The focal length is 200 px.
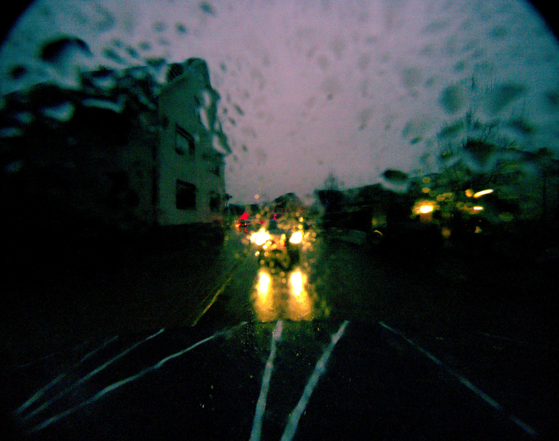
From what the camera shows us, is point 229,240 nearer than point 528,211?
Yes

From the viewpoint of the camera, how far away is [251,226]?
58.9m

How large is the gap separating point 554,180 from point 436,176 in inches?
979

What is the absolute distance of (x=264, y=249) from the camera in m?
8.42

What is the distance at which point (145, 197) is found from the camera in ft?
27.5

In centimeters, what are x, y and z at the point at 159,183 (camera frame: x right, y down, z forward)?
(-512, -168, 833)

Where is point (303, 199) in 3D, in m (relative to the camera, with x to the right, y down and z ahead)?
(8.94, -8.93, 74.93)

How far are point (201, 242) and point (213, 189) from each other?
411 cm

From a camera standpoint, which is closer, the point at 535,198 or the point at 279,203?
the point at 535,198

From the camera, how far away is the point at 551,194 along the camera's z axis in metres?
18.5

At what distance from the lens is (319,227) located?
1354 inches

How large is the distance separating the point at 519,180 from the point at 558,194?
4.09m

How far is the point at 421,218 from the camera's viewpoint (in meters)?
13.8

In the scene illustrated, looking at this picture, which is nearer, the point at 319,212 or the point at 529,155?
the point at 529,155

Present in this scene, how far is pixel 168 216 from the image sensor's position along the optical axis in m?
8.92

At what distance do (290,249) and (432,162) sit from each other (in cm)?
630

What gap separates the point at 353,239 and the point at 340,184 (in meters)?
6.80

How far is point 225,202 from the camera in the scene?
16.4 meters

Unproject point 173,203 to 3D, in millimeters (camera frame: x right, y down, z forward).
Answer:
(-5080, -924, 9311)

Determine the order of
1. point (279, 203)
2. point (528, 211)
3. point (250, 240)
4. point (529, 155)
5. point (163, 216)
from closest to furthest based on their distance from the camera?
point (163, 216)
point (250, 240)
point (528, 211)
point (529, 155)
point (279, 203)

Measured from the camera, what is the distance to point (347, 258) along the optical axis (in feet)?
28.7

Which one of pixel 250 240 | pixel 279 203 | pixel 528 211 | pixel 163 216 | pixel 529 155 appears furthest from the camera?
pixel 279 203

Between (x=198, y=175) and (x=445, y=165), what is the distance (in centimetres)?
1188
